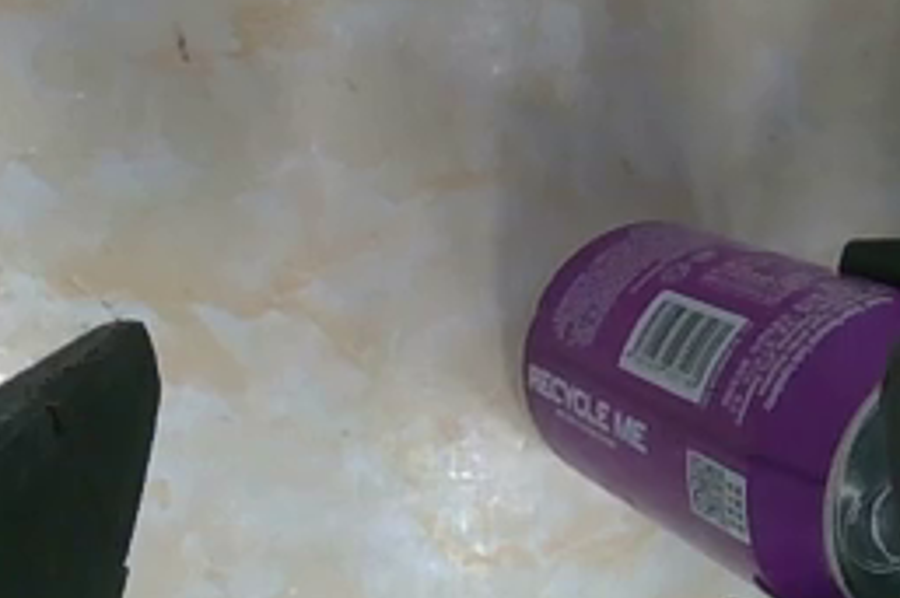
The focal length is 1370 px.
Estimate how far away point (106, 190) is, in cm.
28.2
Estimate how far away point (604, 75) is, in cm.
33.2
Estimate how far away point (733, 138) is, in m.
0.35
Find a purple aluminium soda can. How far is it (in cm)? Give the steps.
Location: (698, 365)
Edge pixels: (702, 548), (788, 260)
Size in the image = sqrt((788 - 702)**2 + (548 - 260)**2) = 301 px
True size ~ 6.0 cm
Depth = focal length * true size / size in the image = 1370 * 6.0 / 301 = 27.3 cm
